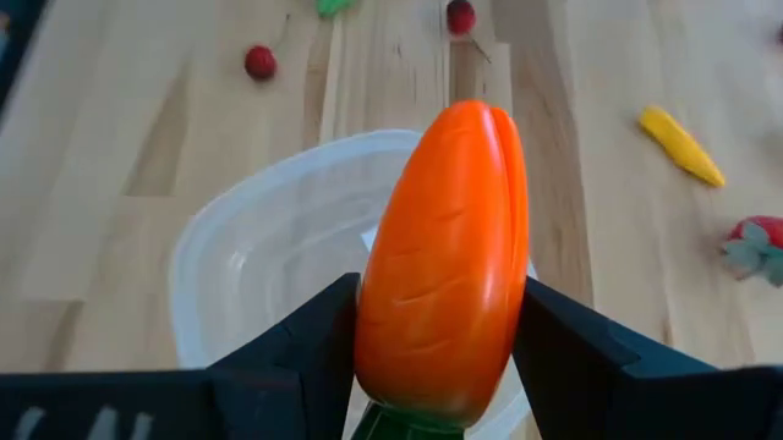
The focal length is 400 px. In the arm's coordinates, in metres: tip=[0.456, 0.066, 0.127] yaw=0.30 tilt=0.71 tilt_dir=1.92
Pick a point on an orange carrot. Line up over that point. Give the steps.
Orange carrot: at (447, 264)
Spot straight below the gripper: (436, 289)
Gap right in the picture ≈ 0.001 m
Gap up in the picture ≈ 0.000 m
Picture right, in the arm's axes = (cos(yaw), sin(yaw)) = (cos(0.30), sin(0.30)) = (0.955, 0.296)
Picture up, in the arm's axes = (-sin(yaw), cos(yaw)) = (-0.296, 0.955)
Move = gap right × picture right + gap up × picture up = 0.001 × (0.955, 0.296) + 0.000 × (-0.296, 0.955) = (0.001, 0.000) m
Target = tip + move = (0.456, 0.066) + (0.001, 0.000) = (0.457, 0.066) m
Distance to move = √(0.001² + 0.000²) = 0.001 m
Lined up before the move (within 0.02 m)? 0.001 < 0.02, so yes
